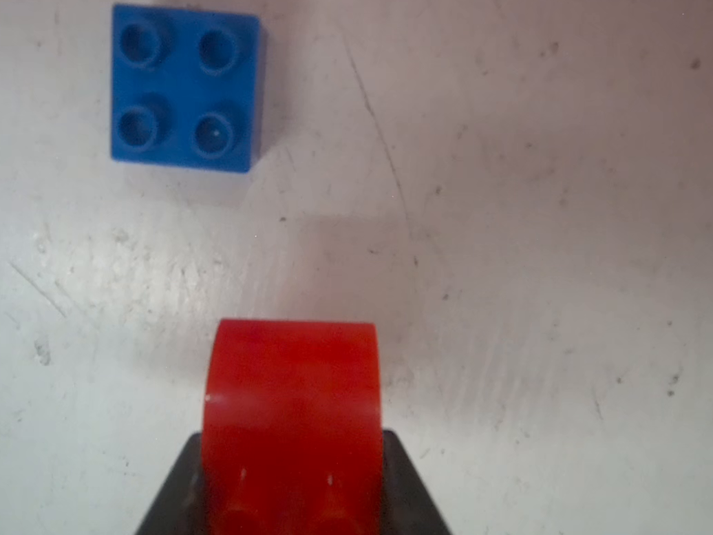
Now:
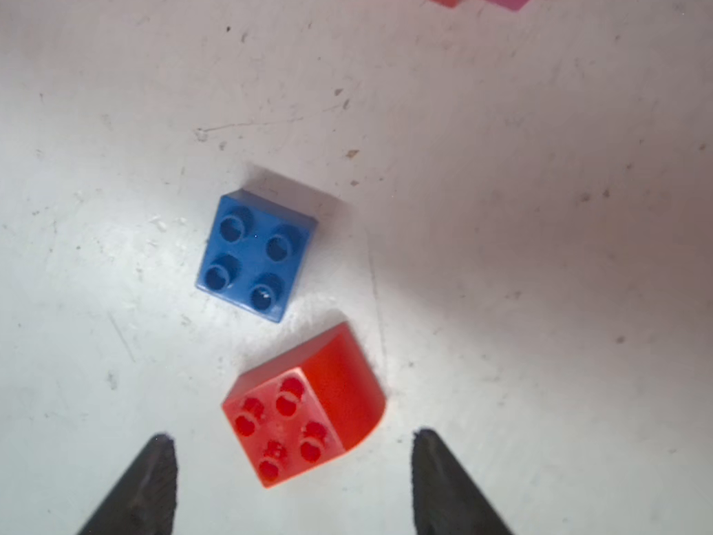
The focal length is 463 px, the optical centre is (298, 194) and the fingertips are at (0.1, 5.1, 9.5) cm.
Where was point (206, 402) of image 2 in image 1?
[179, 335]
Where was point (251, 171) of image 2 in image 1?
out of view
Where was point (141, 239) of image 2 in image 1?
[25, 141]
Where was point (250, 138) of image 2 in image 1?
out of view
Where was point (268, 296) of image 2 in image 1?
[222, 132]
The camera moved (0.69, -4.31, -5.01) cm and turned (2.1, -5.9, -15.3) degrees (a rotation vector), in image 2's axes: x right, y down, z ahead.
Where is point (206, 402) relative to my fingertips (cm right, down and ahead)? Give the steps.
Match in image 1: (179, 335)
Lens distortion: small, but non-square pixels can throw off triangulation
Depth ≈ 18.5 cm
Right of the camera ≈ -3.7 cm
Down from the camera ≈ 7.7 cm
From the fingertips = (right, down, depth) − fingertips = (-3.7, 7.7, 18.5) − (0.1, 5.1, 9.5) = (-3.8, 2.6, 9.0) cm
Would the fingertips close on that exact spot? no
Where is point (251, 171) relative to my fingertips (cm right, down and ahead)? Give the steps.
Match in image 1: out of view, so can't triangulate
Depth ≈ 17.2 cm
Right of the camera = (x − centre x) × depth ÷ focal length = (251 − 298) × 17.2 ÷ 463 = -1.7 cm
Down from the camera = (y − centre y) × depth ÷ focal length = (171 − 194) × 17.2 ÷ 463 = -0.9 cm
From the fingertips = (right, down, depth) − fingertips = (-1.7, -0.9, 17.2) − (0.1, 5.1, 9.5) = (-1.8, -6.0, 7.7) cm
Would the fingertips close on that exact spot? no
